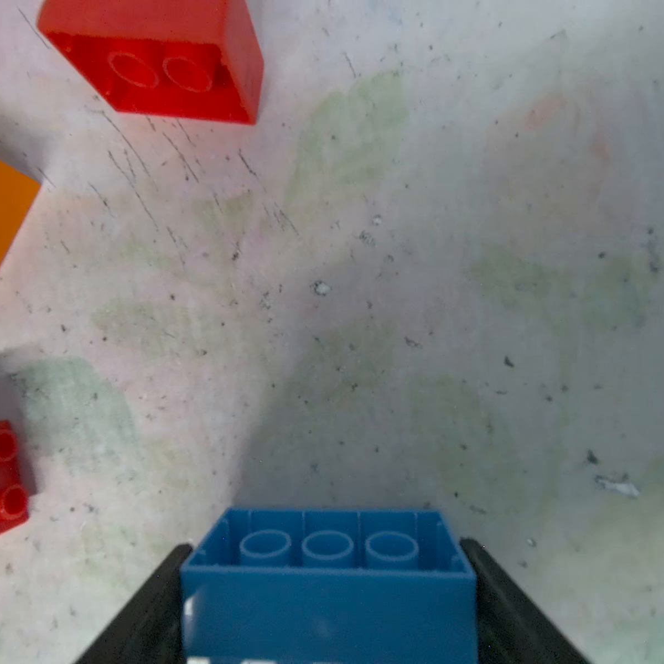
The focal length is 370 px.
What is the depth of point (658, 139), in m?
0.107
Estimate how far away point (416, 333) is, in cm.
11.2
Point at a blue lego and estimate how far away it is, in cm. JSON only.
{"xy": [306, 586], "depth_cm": 7.6}
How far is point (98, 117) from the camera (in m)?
0.125
